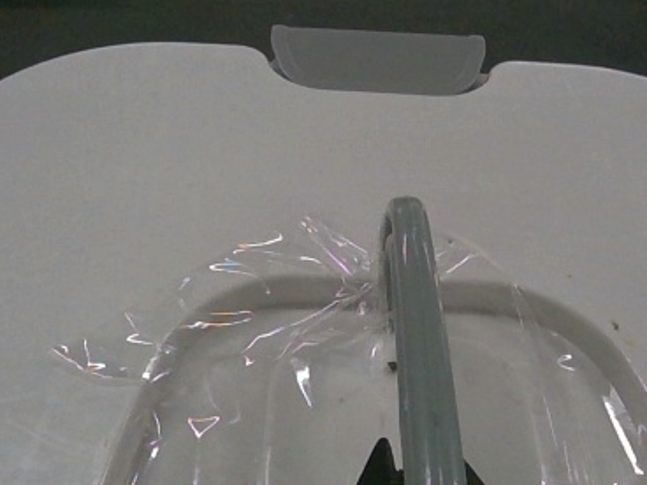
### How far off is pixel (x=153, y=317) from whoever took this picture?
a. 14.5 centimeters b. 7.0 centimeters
a

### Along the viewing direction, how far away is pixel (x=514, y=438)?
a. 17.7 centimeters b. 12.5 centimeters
b

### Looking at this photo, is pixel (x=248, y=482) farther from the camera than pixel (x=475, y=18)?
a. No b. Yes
a

